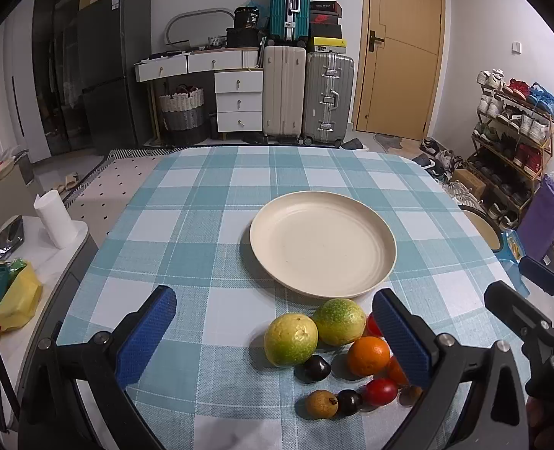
Is the gap between the camera and the fruits at (318, 367) smaller than 40 centimetres? -> Yep.
Estimate the camera's range to the plate at (322, 244). Answer in centimetres. Tell me briefly. -> The depth is 31.9 centimetres.
Which is at less depth: the table at (188, 217) or the spot at (224, 299)? Tell me briefly. -> The spot at (224, 299) is closer.
Measure the spot at (181, 400) to the spot at (142, 173), straight line. Answer in centimetres. Tell me briefly. -> The distance is about 153.4 centimetres.
